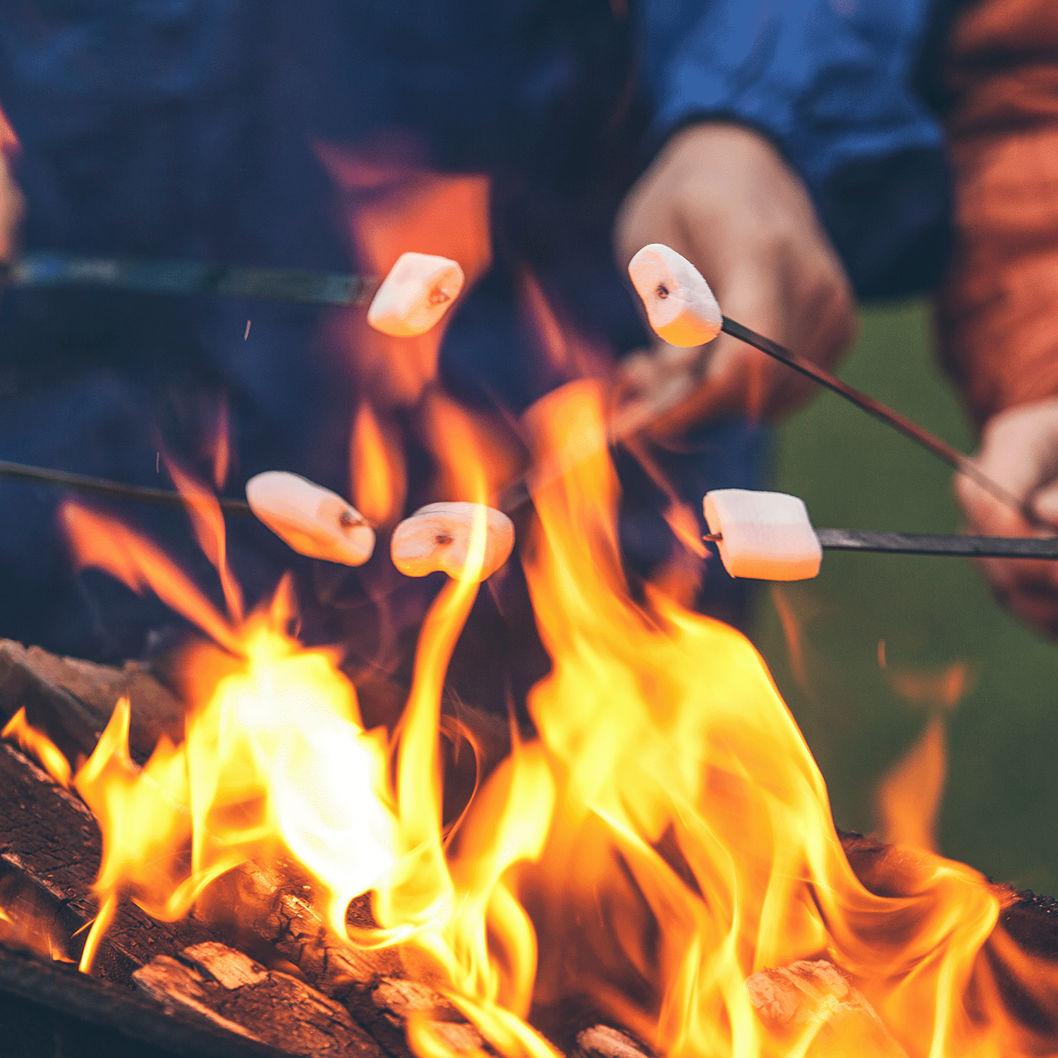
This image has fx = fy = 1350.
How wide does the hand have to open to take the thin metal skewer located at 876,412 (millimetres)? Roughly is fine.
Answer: 4mm
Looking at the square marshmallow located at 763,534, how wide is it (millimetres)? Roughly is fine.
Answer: 32mm
